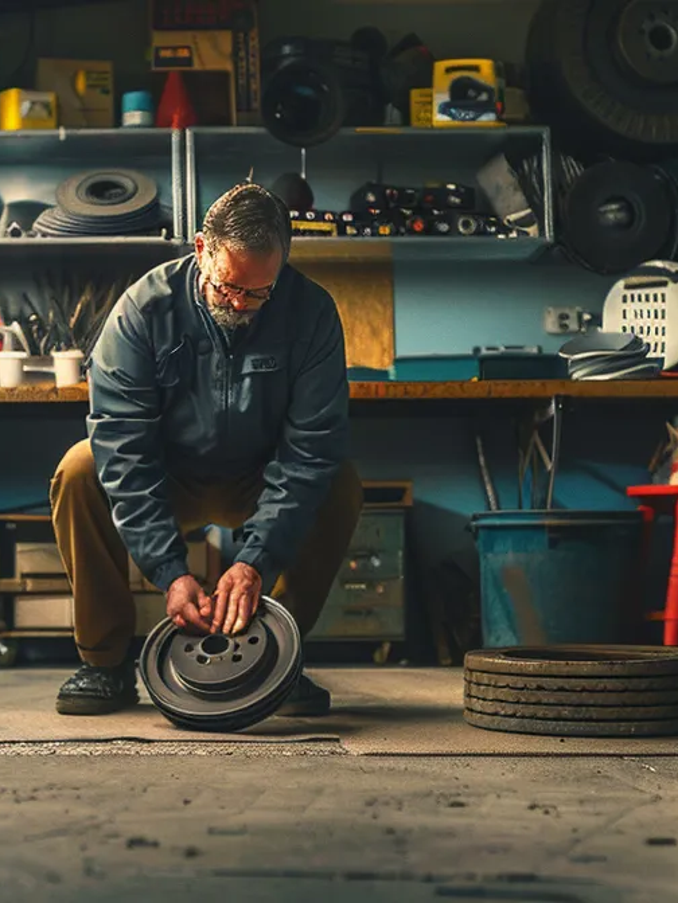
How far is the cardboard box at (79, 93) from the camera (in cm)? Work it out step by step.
Endpoints: (33, 86), (115, 86)
Actual size ≈ 31.3 cm
Size in the image = 115 - 33 = 82 px
Focal length ≈ 1520 px
Distance = focal length · actual size / size in the image = 1520 · 31.3 / 82 = 580.2 cm
